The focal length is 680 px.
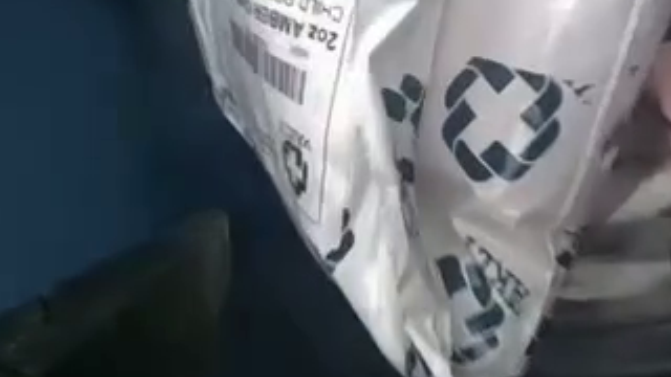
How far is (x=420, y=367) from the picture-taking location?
0.439 feet

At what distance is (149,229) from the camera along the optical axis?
20.5 cm

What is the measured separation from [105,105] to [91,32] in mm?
28

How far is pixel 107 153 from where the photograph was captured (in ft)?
0.68

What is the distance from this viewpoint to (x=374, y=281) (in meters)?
0.13

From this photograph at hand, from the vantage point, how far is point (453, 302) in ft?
0.41

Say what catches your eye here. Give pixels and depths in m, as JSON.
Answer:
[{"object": "crumpled white packet", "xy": [447, 53], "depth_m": 0.114}]

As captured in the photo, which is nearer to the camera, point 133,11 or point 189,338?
point 189,338

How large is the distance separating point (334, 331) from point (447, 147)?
13.1 centimetres

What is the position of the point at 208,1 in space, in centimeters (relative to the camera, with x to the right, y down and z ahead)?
(-3.1, -4.7, 16.8)

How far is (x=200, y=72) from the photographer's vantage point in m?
0.25

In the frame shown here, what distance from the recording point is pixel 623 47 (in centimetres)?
10.0

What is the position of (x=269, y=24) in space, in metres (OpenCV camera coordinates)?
(-0.013, -0.034, 0.138)

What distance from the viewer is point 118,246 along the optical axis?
196 mm

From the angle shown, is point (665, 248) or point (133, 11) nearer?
point (665, 248)

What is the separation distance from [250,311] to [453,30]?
0.440 ft

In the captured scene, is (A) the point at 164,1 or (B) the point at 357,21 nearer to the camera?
(B) the point at 357,21

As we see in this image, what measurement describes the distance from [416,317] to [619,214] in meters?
0.05
